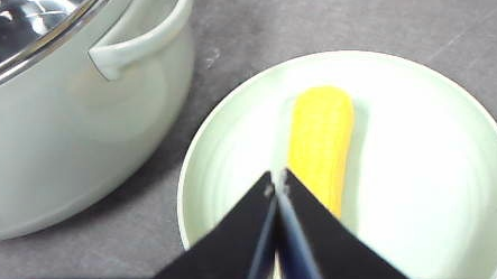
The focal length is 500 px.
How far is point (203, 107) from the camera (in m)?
0.387
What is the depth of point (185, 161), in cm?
32.4
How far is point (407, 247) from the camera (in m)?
0.291
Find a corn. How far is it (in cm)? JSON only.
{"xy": [322, 118], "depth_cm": 31.4}
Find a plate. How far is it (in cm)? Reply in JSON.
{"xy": [432, 198], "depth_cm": 30.7}
